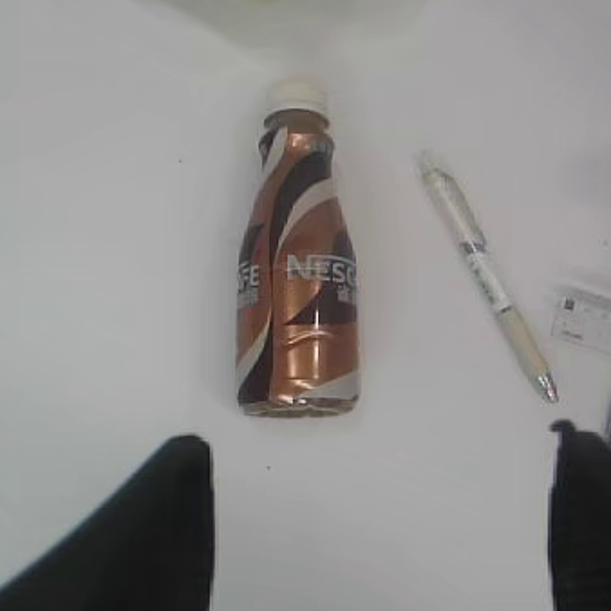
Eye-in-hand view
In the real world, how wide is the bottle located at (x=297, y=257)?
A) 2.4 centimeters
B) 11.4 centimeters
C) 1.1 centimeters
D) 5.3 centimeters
D) 5.3 centimeters
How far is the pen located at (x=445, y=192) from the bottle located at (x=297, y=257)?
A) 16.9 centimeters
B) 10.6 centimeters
B) 10.6 centimeters
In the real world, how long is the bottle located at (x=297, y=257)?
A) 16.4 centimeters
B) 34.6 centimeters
A) 16.4 centimeters
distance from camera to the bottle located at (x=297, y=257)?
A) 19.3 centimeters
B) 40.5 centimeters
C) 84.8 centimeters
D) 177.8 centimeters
B) 40.5 centimeters
